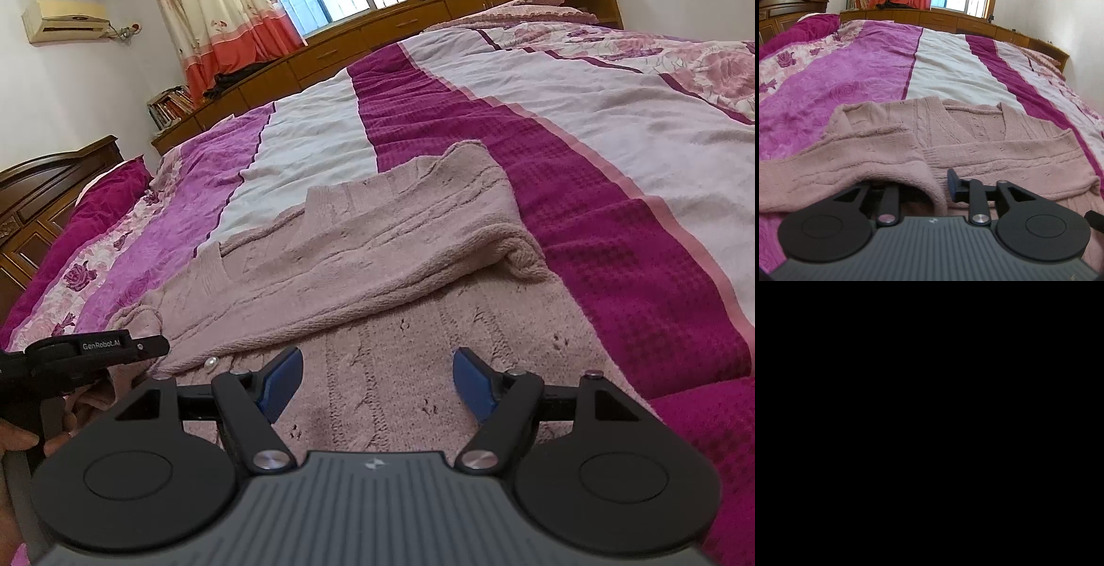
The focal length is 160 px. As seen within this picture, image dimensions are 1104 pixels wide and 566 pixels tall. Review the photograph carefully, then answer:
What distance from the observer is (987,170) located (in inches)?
7.59

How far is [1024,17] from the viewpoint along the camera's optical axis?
80.80 inches

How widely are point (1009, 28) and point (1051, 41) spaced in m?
0.849

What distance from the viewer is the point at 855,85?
1.051 feet

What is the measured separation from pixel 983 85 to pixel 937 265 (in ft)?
1.430

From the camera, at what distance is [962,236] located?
0.162ft

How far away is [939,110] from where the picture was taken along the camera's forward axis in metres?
0.284

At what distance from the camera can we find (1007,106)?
32.3cm

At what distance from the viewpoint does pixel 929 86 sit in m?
0.365

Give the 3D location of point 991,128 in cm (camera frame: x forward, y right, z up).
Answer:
(27.4, 10.2, 0.8)

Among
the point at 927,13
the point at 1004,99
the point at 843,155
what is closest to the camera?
the point at 843,155

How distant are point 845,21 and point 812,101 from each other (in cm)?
230.0

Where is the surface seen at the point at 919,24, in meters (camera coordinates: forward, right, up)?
(1.836, -0.199, 1.488)

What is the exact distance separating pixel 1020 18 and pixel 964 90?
9.965 ft

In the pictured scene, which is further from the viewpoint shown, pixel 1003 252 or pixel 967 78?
pixel 967 78

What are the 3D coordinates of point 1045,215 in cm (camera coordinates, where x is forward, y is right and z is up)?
(5.2, 5.0, -3.7)

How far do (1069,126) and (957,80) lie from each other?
1.150 ft

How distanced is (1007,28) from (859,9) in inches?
98.01

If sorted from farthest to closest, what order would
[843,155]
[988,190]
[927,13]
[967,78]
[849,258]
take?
[927,13], [967,78], [843,155], [988,190], [849,258]

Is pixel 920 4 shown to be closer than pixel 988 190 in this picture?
No

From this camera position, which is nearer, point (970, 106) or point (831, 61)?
point (970, 106)

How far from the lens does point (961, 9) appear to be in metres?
2.137

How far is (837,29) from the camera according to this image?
2.860 ft
